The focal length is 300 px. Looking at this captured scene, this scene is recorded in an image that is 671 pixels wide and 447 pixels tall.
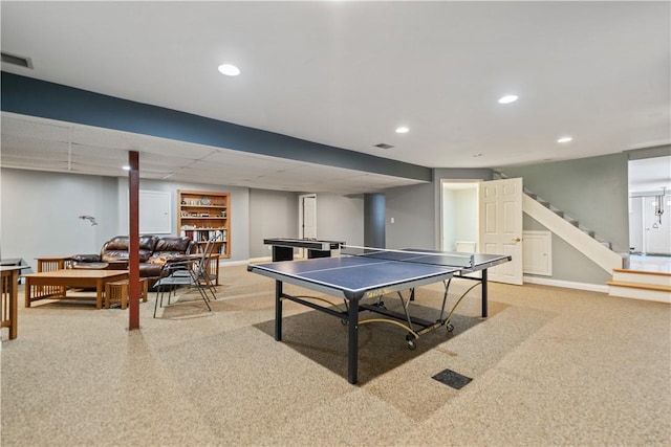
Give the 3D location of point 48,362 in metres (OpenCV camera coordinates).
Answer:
(-2.40, 1.17, 2.50)

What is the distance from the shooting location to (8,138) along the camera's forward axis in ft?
10.6

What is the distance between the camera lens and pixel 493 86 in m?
2.64

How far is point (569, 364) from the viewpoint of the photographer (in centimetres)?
246

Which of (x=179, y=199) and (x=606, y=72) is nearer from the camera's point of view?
(x=606, y=72)

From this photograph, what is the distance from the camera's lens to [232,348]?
2.80 metres

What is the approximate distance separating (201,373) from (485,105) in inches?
142

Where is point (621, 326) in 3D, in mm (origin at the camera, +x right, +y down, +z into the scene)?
(3269, 1176, 3420)

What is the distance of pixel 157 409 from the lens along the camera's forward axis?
1864 mm

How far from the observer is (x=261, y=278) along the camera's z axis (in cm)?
620

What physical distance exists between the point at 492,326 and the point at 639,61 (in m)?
2.70

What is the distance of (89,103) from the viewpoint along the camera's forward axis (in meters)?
2.79

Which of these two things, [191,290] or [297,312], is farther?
[191,290]

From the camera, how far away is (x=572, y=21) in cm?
180

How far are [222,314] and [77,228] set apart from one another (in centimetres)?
481

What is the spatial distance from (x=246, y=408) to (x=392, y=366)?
46.3 inches

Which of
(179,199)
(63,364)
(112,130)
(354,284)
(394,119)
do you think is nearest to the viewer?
(354,284)

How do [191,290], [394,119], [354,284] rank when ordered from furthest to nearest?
[191,290], [394,119], [354,284]

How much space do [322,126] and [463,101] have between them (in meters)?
1.65

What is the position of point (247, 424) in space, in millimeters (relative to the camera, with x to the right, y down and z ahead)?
(-507, 1166, 1731)

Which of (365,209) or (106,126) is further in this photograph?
(365,209)

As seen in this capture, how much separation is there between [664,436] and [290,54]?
10.7 ft

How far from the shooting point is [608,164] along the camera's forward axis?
17.7ft
